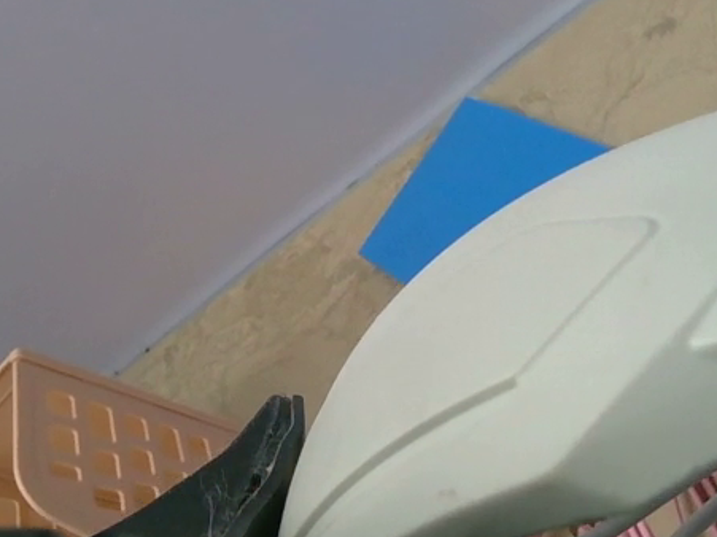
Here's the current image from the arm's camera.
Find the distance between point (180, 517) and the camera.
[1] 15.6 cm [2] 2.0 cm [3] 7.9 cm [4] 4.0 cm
[3] 7.9 cm
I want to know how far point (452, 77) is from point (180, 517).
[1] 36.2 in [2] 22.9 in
[2] 22.9 in
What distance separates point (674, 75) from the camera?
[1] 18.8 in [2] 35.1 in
[1] 18.8 in
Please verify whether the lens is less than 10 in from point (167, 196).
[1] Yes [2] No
[2] No
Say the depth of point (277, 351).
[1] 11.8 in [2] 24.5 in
[2] 24.5 in
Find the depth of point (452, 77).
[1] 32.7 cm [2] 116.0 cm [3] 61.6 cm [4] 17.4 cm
[3] 61.6 cm
